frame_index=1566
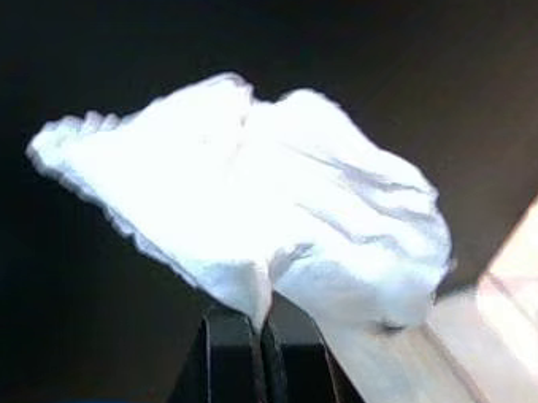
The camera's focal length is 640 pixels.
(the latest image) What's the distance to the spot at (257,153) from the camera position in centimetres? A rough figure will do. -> 13 centimetres
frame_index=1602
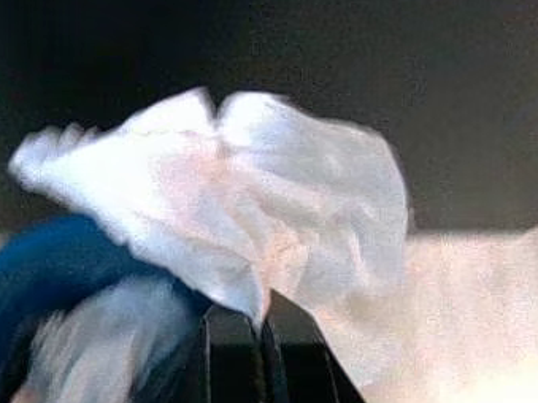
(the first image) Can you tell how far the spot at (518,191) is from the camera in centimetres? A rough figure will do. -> 90 centimetres
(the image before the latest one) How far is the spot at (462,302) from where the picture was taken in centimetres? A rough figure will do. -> 103 centimetres
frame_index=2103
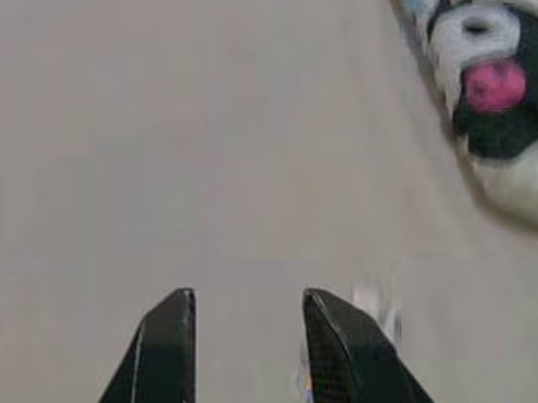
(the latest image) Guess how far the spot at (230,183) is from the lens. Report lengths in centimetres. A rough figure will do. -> 44 centimetres
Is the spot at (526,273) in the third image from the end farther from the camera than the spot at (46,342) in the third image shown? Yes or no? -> yes
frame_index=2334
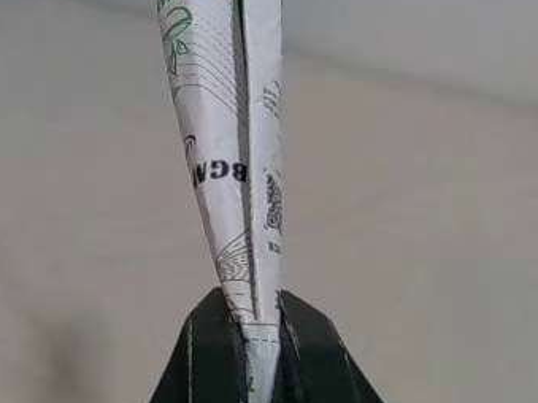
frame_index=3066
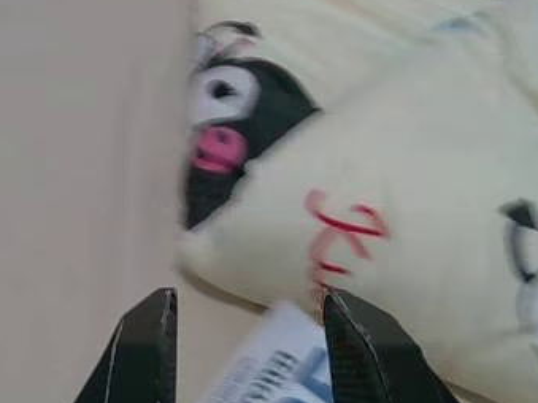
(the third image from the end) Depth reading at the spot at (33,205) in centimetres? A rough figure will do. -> 40 centimetres
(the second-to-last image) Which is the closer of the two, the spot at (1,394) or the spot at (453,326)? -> the spot at (1,394)
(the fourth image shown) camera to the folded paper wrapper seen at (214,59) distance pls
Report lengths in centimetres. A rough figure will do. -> 11 centimetres
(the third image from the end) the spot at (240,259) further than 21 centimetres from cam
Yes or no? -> yes
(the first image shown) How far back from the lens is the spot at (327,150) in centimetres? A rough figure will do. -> 13 centimetres
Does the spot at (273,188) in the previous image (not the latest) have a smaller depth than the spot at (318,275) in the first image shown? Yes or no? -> yes
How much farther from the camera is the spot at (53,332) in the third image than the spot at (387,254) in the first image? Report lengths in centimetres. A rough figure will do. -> 21 centimetres
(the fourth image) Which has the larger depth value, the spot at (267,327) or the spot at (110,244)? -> the spot at (110,244)
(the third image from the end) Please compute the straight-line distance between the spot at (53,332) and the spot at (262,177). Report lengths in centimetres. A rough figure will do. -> 18 centimetres
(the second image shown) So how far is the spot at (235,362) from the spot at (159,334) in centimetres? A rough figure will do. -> 50 centimetres
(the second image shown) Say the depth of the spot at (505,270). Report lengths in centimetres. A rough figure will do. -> 87 centimetres
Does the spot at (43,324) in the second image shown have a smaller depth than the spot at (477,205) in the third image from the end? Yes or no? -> no
